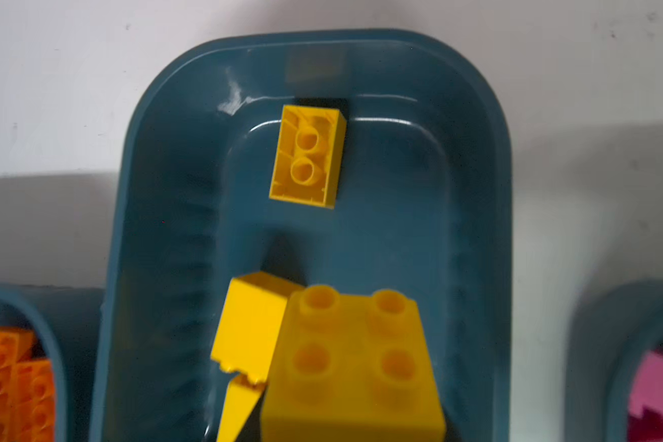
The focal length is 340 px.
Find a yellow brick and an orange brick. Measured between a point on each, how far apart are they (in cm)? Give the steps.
Yellow brick: at (353, 425), depth: about 5.8 cm
Orange brick: at (3, 345), depth: about 22.3 cm
Gap in the image plane: about 23.4 cm
Depth gap = 22.3 - 5.8 = 16.5 cm
Straight-line distance = sqrt(gap in the image plane^2 + depth gap^2) = sqrt(23.4^2 + 16.5^2) = 28.6 cm
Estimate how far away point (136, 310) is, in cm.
15.7
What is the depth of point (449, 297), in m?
0.17
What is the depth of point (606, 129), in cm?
17.5
